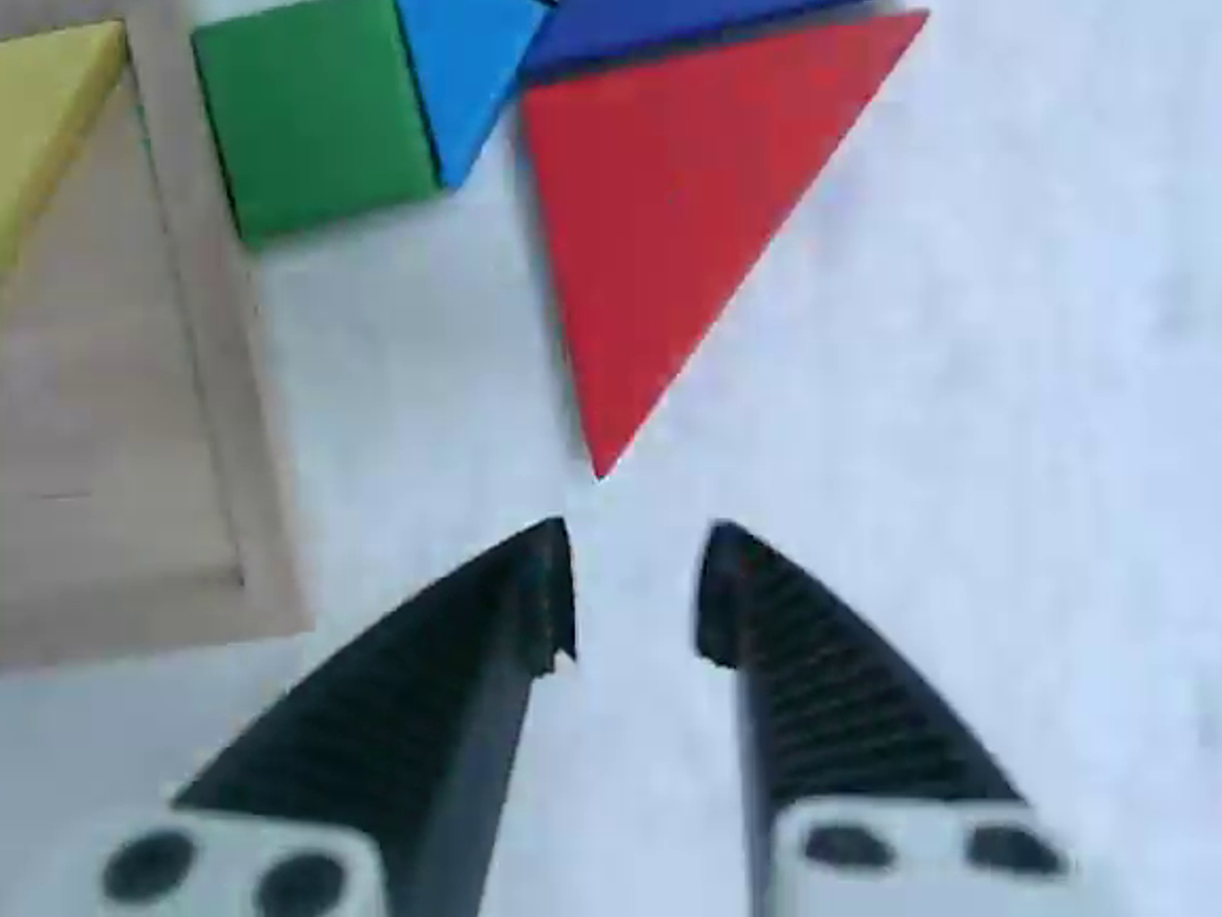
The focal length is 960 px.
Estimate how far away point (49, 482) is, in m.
0.19
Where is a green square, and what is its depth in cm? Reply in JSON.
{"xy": [315, 107], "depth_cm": 16.9}
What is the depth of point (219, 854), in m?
0.07
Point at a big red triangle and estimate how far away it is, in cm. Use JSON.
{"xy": [686, 196], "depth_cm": 17.1}
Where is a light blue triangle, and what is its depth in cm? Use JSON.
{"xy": [455, 26], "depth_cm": 16.8}
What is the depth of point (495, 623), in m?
0.11
